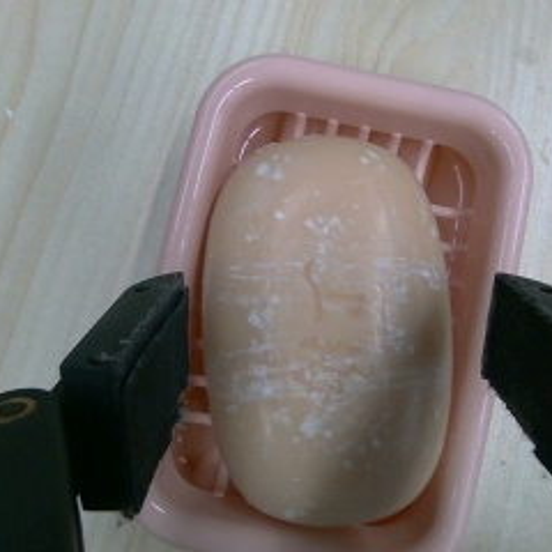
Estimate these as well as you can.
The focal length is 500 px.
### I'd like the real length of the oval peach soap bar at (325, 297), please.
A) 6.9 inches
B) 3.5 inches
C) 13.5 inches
B

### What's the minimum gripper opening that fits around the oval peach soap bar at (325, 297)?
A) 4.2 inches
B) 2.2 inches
B

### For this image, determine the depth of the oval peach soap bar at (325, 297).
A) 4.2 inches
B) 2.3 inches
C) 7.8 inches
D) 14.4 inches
A

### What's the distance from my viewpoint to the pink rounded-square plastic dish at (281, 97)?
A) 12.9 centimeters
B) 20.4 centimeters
A

